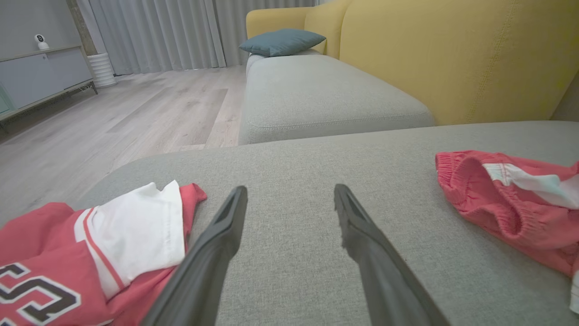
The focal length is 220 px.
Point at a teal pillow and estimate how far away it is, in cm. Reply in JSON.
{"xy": [284, 42], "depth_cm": 149.4}
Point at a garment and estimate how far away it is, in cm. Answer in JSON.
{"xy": [89, 259], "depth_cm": 14.9}
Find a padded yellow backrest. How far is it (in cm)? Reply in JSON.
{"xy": [479, 55], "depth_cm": 51.6}
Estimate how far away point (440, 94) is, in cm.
64.3
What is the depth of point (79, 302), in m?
0.128
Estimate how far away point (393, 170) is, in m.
0.302
